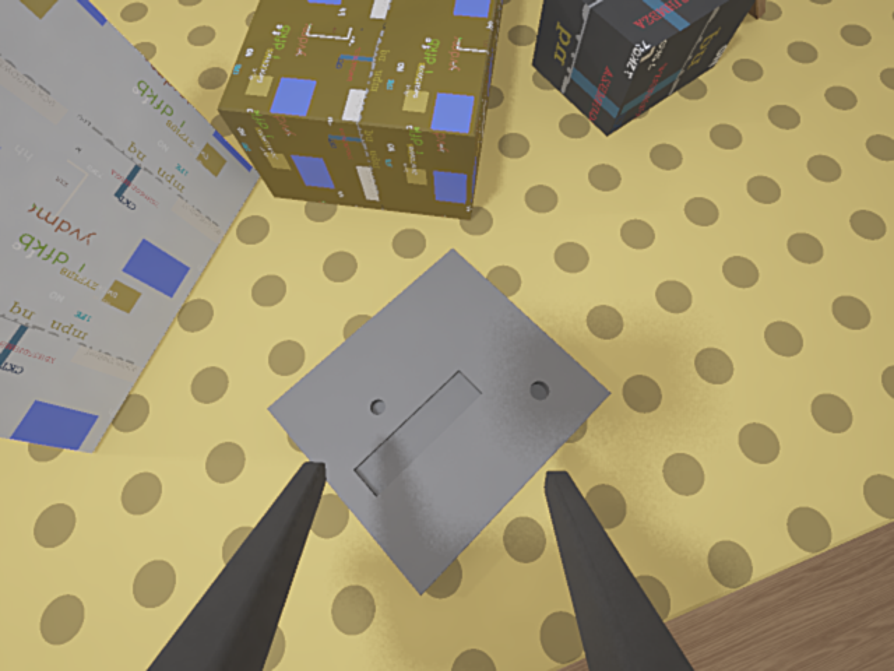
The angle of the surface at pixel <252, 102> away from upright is 89 deg.
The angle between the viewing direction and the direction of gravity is 18 deg.
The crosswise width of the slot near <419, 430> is 1.4 cm.
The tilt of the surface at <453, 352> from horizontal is 0 deg.
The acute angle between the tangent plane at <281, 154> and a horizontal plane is 90 deg.
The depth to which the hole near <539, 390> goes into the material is 0.7 cm.
